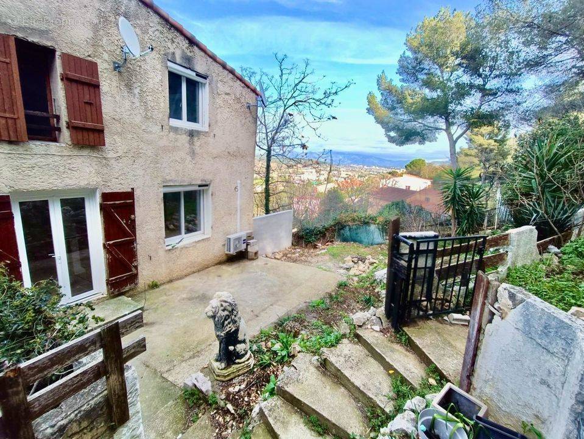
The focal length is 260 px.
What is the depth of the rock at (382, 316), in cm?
388.1
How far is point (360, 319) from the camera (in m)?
3.896
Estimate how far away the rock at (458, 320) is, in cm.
370.5
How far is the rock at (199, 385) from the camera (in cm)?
319.3
